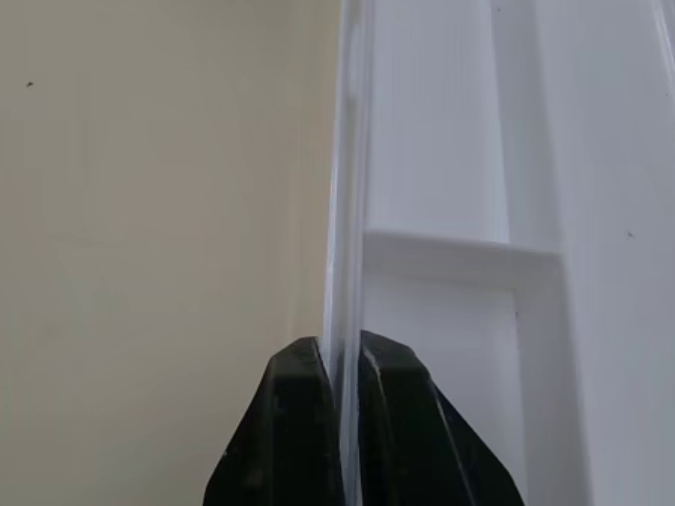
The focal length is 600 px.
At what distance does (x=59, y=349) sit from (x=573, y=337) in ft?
0.317

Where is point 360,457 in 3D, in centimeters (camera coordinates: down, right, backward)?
(2.8, 0.3, -8.0)

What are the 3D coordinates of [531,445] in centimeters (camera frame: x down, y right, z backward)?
(3.4, 3.4, -10.4)

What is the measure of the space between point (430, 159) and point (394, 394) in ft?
0.206

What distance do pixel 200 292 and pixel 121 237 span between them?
2.1 cm

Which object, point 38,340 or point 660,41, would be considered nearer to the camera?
point 38,340

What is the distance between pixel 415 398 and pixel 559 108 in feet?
0.292

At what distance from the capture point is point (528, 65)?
140 millimetres

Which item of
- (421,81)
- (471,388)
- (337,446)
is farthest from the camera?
(421,81)

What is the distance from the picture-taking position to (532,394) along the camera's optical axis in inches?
4.24

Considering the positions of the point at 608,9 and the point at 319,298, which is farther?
the point at 608,9

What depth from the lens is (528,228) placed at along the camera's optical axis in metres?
0.121

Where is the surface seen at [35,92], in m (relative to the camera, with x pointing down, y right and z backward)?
(-0.037, -0.069, -0.131)

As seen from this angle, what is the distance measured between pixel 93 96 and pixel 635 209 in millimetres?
120

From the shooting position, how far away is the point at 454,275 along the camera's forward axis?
11.4 cm

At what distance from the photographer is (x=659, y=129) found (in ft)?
0.455

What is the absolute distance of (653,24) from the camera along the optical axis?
0.151 m

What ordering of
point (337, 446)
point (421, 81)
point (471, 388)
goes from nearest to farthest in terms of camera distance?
1. point (337, 446)
2. point (471, 388)
3. point (421, 81)

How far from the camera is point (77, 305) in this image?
0.111 m

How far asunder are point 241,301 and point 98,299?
2.8cm

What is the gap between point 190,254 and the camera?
0.118 meters

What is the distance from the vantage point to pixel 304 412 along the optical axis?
0.071 m
